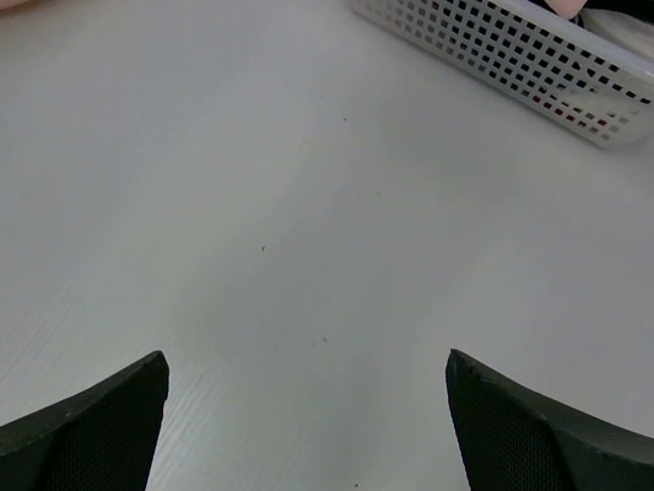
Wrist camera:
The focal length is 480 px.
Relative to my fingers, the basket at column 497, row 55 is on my right.
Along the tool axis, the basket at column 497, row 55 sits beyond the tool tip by 30.6cm.
